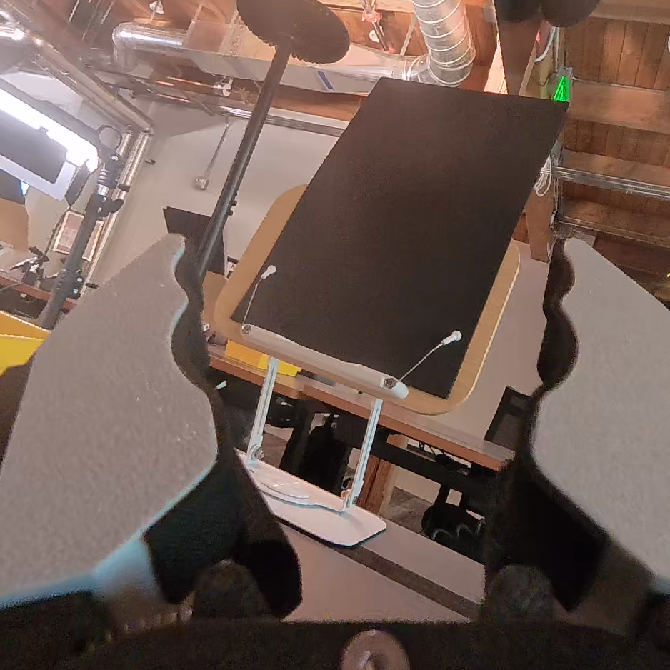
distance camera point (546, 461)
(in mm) 74 mm
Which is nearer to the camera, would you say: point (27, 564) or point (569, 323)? point (27, 564)
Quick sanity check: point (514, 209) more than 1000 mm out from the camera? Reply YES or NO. NO
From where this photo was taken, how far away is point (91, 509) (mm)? 72 mm
